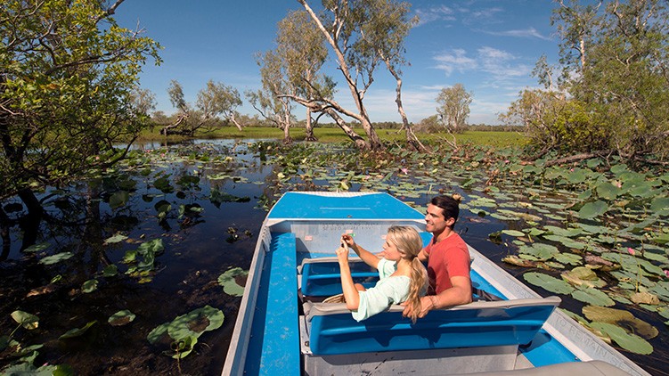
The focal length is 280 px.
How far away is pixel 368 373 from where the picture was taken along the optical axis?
2092 millimetres

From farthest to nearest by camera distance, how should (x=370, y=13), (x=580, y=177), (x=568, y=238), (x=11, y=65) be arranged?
1. (x=370, y=13)
2. (x=580, y=177)
3. (x=568, y=238)
4. (x=11, y=65)

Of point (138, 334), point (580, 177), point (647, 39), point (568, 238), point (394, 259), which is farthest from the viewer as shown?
point (647, 39)

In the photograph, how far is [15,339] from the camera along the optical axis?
2855mm

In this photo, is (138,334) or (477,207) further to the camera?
(477,207)

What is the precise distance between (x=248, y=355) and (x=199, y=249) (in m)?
3.66

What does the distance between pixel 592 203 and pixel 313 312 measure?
6596mm

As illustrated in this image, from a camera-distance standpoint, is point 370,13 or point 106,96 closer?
point 106,96

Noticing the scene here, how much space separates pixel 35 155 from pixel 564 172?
14.0m

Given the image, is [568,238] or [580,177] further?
[580,177]

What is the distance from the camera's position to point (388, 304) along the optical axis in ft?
5.80

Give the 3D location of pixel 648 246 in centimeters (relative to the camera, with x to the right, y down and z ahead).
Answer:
(607, 113, 543)

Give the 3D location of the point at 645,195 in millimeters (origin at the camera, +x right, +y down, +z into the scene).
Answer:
(6412, 156, 5805)

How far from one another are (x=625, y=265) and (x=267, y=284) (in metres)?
5.71

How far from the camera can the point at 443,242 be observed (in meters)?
2.47

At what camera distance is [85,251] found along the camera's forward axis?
4.85 m

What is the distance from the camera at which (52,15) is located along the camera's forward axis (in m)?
4.82

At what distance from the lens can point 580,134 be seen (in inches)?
605

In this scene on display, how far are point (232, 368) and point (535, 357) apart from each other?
7.67 feet

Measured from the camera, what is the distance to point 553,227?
6.14m

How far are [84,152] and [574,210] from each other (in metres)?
12.9

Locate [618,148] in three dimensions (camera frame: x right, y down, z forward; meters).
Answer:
(11.80, -1.65, 11.69)

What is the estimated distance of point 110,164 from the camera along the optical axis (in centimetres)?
828
